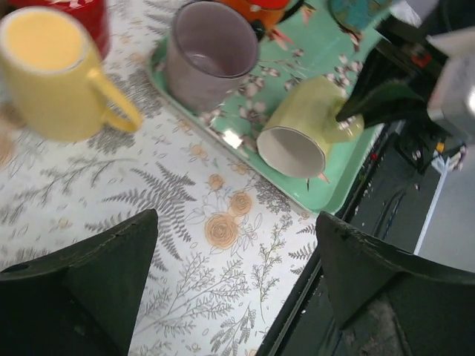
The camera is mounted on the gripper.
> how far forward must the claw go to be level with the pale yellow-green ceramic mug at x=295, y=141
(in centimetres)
16.1 cm.
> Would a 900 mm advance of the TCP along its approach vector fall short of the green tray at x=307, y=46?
No.
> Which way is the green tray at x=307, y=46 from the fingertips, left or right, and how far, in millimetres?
Right 107 mm.
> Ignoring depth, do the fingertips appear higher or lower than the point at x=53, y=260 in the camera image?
Higher.
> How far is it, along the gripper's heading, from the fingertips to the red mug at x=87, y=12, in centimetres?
19.5 cm.
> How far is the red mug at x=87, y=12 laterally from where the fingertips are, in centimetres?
Left 13.3 cm.
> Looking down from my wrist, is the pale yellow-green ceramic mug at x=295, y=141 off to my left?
No.
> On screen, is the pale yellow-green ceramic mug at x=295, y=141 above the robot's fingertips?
Yes.
